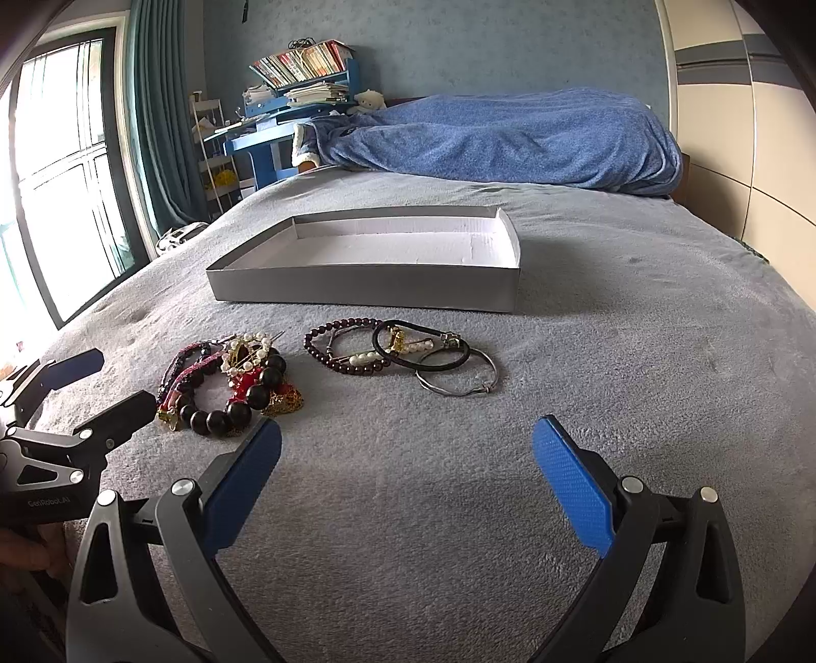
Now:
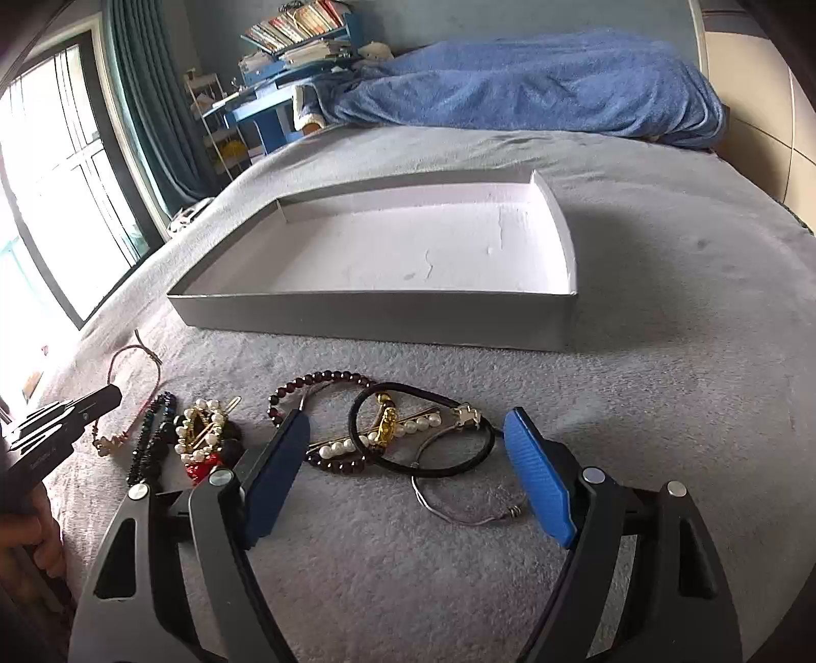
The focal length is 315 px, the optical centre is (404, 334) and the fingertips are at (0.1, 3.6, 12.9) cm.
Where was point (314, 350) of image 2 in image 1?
[337, 311]
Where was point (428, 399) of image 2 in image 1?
[424, 331]
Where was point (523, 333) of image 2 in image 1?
[485, 297]
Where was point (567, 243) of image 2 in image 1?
[516, 244]
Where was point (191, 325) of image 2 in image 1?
[220, 300]
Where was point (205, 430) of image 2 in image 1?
[249, 355]
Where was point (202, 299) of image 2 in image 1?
[243, 271]
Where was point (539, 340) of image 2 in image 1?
[497, 303]
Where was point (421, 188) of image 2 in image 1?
[411, 218]
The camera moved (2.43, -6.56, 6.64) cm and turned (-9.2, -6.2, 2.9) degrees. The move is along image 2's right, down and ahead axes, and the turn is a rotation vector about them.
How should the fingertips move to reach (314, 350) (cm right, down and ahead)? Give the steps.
Same point in image 1: (337, 311)
Lens distortion: small
Corrected for the turn = (337, 311) rotated by (9.2, 6.2, -2.9) degrees = (368, 263)
Disparity in y = 263 − 350 = -87 px
Pixels from centre = 263 − 334 = -71 px
Depth = (focal length × move down − pixels from centre × move ahead) / disparity = (315 × (-6.56) − (-71) × 6.64) / (-87) = (-2066.4 − (-471.44)) / (-87) = -1594.96 / (-87) = 18.3 cm
Right of the camera ≈ -5.4 cm
Down from the camera ≈ 1.0 cm
Offset = (right, down, depth) − fingertips = (-5.4, 1.0, 18.3) − (0.1, 3.6, 12.9) = (-5.5, -2.6, 5.4) cm
Between the fingers? no
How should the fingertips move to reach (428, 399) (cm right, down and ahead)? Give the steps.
Same point in image 1: (424, 331)
Lens distortion: small
Corrected for the turn = (424, 331) rotated by (9.2, 6.2, -2.9) degrees = (458, 278)
Disparity in y = 278 − 399 = -121 px
Pixels from centre = 278 − 334 = -56 px
Depth = (focal length × move down − pixels from centre × move ahead) / disparity = (315 × (-6.56) − (-56) × 6.64) / (-121) = (-2066.4 − (-371.84)) / (-121) = -1694.56 / (-121) = 14.0 cm
Right of the camera = (x − centre x) × depth / focal length = (428 − 404) × 14.0 / 315 = 1.1 cm
Down from the camera = (y − centre y) × depth / focal length = (399 − 334) × 14.0 / 315 = 2.9 cm
Offset = (right, down, depth) − fingertips = (1.1, 2.9, 14.0) − (0.1, 3.6, 12.9) = (1.0, -0.7, 1.1) cm
Between the fingers? maybe
